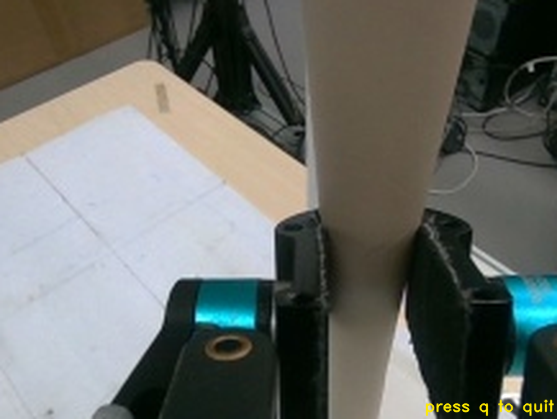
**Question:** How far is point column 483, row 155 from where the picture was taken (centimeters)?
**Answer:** Around 158 cm.

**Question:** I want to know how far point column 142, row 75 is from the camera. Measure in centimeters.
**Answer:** Around 76 cm.

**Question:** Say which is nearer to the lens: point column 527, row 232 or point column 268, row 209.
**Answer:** Point column 268, row 209.

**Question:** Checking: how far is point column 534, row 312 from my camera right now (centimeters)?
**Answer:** Around 8 cm.

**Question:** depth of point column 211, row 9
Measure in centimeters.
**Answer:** Around 144 cm.

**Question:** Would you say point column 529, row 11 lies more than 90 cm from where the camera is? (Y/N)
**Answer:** Y.

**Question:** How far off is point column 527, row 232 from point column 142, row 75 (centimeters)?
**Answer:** Around 104 cm.

